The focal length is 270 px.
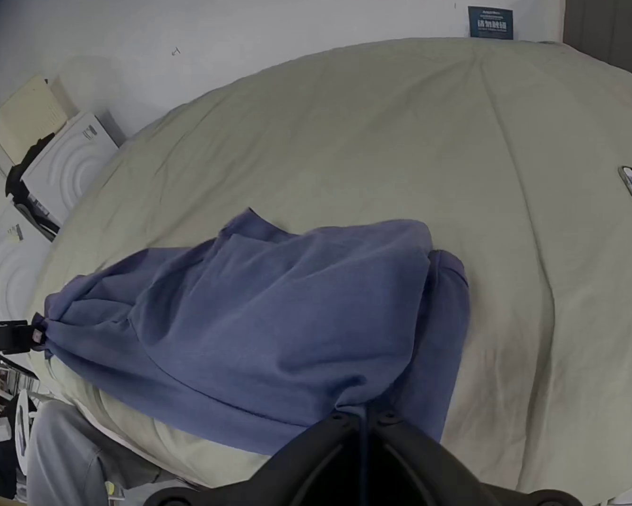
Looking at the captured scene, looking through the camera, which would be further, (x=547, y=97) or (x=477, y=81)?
(x=477, y=81)

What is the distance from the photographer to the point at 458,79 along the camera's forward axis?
0.34 m

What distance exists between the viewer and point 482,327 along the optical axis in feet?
0.45

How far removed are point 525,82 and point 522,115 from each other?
0.15 metres

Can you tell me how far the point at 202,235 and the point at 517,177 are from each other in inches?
12.89

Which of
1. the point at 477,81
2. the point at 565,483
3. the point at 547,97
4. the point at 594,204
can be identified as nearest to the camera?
the point at 565,483

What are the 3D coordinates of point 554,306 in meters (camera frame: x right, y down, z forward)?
(0.153, 0.031, 0.124)

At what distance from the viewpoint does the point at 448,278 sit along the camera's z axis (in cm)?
13.4

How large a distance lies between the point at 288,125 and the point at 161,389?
373 millimetres

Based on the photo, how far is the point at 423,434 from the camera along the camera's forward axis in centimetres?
6.7

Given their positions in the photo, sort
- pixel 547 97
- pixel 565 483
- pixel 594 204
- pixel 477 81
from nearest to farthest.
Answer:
pixel 565 483 → pixel 594 204 → pixel 547 97 → pixel 477 81

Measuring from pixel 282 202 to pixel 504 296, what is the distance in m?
0.22

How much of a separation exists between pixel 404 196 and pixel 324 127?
0.609 feet

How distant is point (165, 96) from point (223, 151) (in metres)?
1.14

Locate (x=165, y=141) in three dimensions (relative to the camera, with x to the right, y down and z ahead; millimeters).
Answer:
(-438, -324, 665)

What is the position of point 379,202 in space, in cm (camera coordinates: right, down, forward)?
(5.4, -4.5, 22.8)

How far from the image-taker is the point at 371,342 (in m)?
0.12

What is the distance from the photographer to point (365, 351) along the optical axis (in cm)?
11.5

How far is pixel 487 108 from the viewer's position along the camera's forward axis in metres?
0.27

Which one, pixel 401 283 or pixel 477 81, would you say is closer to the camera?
pixel 401 283

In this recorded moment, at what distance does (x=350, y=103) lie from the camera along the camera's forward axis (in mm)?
376

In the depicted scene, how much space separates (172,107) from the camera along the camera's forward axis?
1.16 m

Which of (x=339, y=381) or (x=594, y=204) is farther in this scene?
(x=594, y=204)
